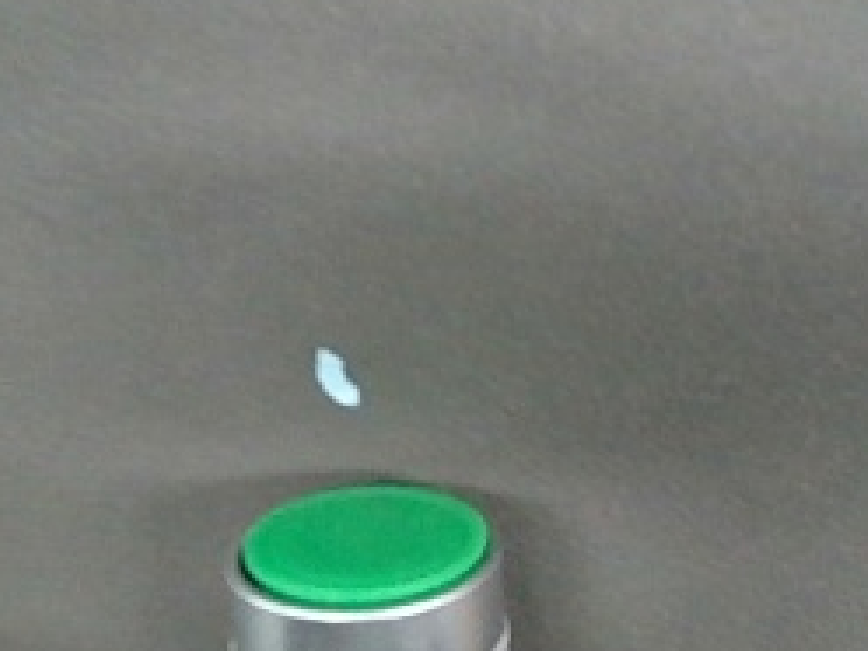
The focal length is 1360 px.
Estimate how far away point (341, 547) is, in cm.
13.3
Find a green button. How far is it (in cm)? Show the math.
Position in the image: (365, 547)
Edges: (242, 557), (487, 538)
Size in the image = √((487 − 242)² + (557 − 538)²) = 246 px
Physical size ≈ 2.4 cm
Depth = focal length × physical size / size in the image = 1360 × 2.4 / 246 = 13.3 cm
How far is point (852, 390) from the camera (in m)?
0.14
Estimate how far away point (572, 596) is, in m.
0.15
